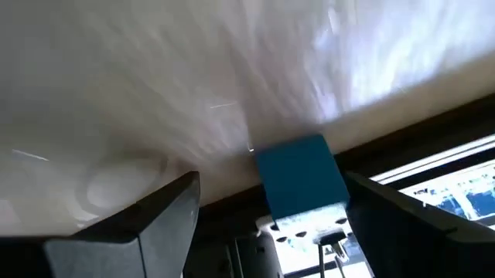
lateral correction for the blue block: Right
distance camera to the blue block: 0.097 m
